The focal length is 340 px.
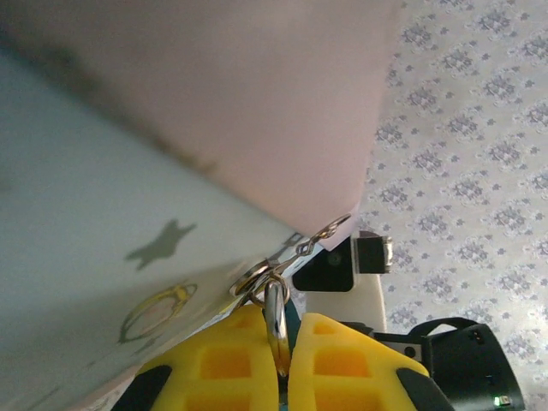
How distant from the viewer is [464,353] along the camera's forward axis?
197 millimetres

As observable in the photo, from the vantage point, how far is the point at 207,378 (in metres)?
0.067

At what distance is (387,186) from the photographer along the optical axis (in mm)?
617

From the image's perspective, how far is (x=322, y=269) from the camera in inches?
8.03

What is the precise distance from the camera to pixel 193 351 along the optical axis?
0.069 metres

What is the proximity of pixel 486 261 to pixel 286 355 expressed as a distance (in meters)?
0.641

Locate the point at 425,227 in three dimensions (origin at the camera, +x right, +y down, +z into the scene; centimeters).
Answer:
(27.8, 3.9, 60.5)

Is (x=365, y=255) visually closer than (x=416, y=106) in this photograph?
Yes

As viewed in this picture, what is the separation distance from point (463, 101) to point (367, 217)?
0.266 m

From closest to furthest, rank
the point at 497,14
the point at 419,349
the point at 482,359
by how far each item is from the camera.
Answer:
the point at 419,349 → the point at 482,359 → the point at 497,14

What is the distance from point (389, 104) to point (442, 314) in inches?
15.49

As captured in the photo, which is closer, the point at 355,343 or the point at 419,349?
the point at 355,343

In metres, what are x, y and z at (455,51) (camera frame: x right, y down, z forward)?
(0.329, -0.275, 0.596)

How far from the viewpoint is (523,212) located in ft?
1.892

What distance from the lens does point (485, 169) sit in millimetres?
587

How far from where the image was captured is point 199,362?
0.216 ft

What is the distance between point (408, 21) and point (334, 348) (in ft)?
2.275
